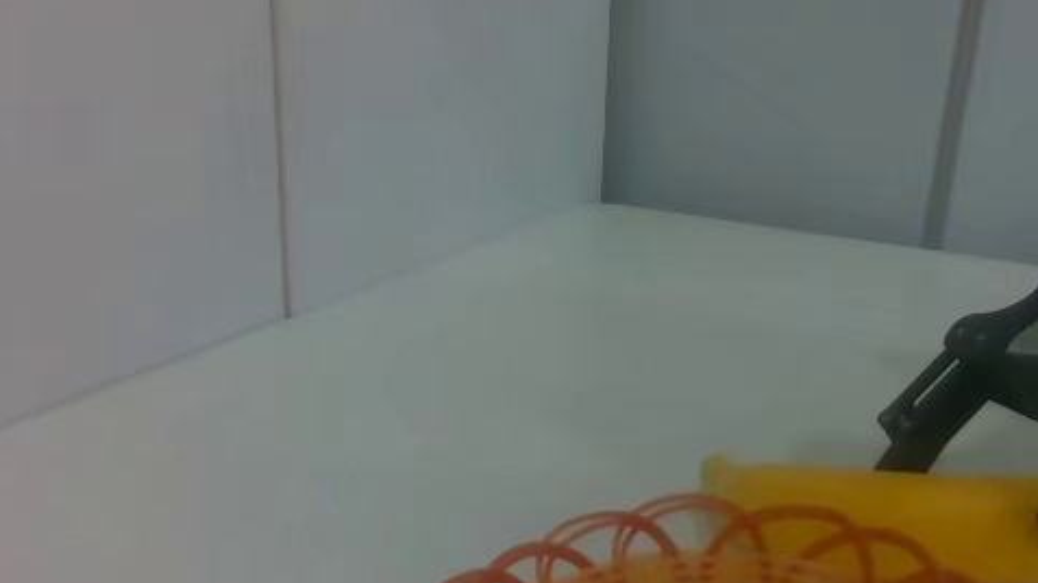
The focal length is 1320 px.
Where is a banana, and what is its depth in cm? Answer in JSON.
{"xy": [975, 523], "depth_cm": 43.1}
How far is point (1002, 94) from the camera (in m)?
0.838
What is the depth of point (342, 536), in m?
0.466
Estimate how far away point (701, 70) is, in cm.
91.1
